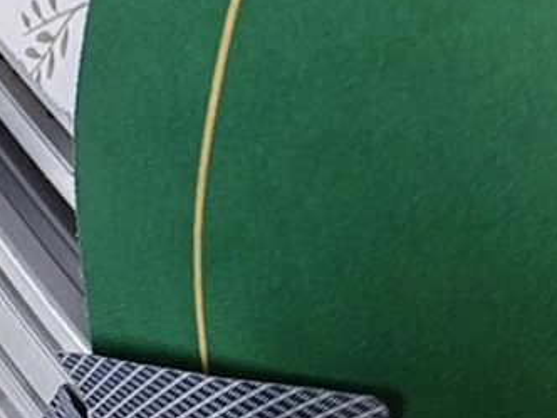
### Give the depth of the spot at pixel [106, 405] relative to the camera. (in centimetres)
Depth: 13.1 centimetres.

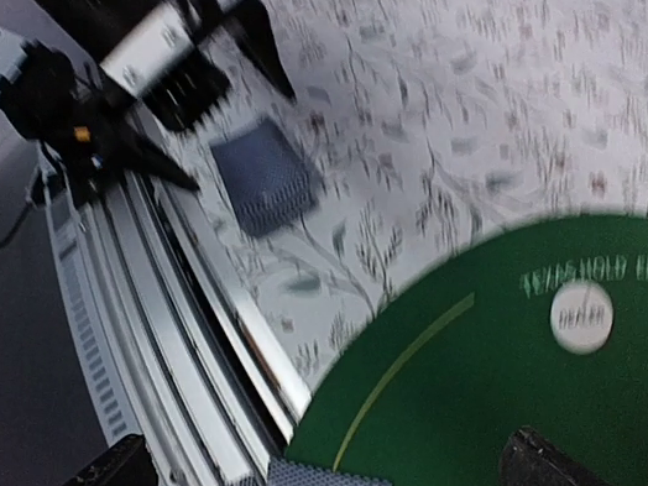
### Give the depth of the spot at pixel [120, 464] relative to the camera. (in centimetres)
Depth: 7.9 centimetres.

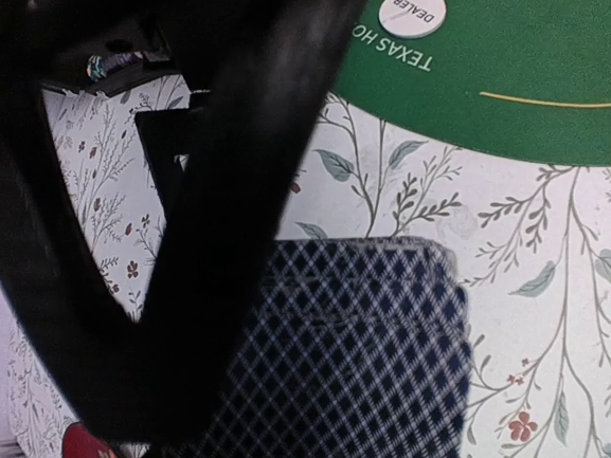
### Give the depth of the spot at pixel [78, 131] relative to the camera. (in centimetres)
Depth: 40.2 centimetres.

